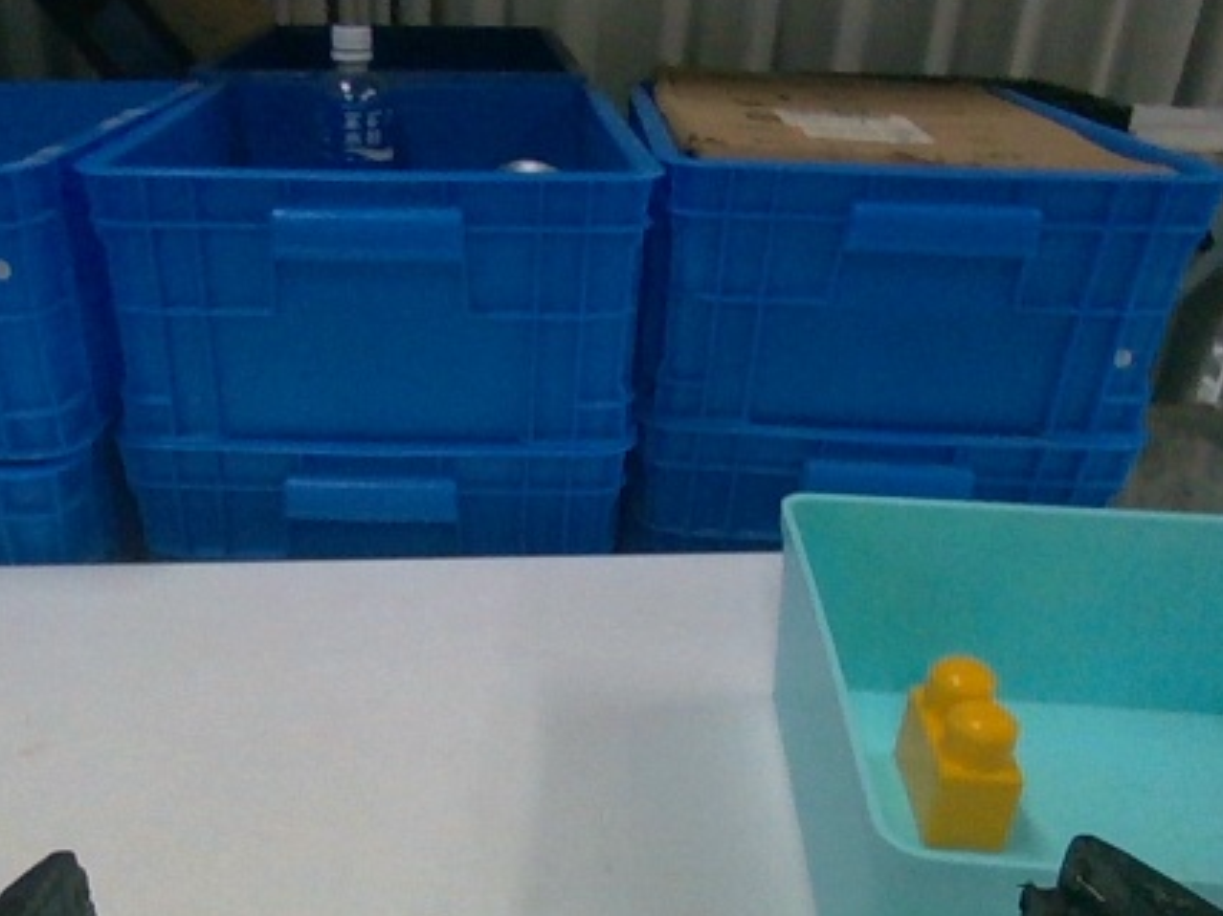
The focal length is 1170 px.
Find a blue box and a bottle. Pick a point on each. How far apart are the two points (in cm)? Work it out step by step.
Blue box: pixel (443, 297), depth ≈ 65.5 cm
Bottle: pixel (363, 124), depth ≈ 90.2 cm
Difference in the image plane ≈ 21.1 cm
Depth difference = 90.2 - 65.5 = 24.7 cm
Straight-line distance = √(difference in the image plane² + depth difference²) = √(21.1² + 24.7²) = 32.5 cm
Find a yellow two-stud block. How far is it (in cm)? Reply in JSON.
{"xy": [954, 748], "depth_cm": 45.4}
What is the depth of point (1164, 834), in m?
0.48
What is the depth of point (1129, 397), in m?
0.72
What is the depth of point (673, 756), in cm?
52.7
